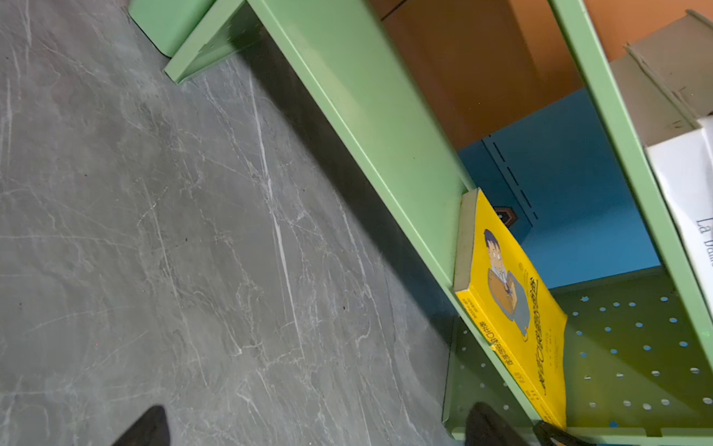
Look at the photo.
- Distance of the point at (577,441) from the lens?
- approx. 0.375 m
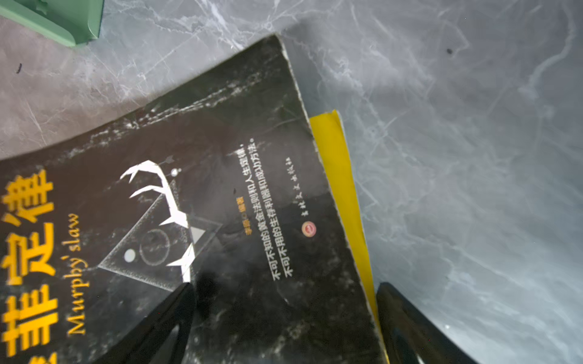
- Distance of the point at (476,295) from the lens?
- approx. 0.099 m
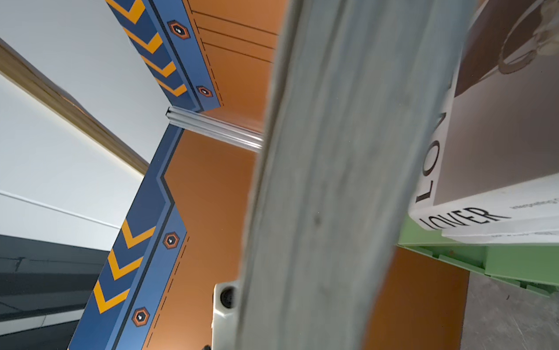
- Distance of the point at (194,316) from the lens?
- approx. 0.786 m
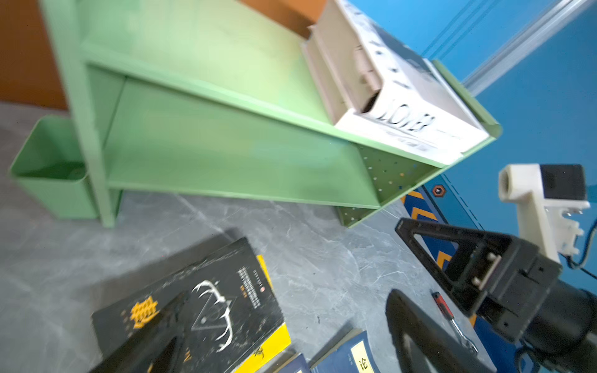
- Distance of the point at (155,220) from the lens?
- approx. 0.352 m
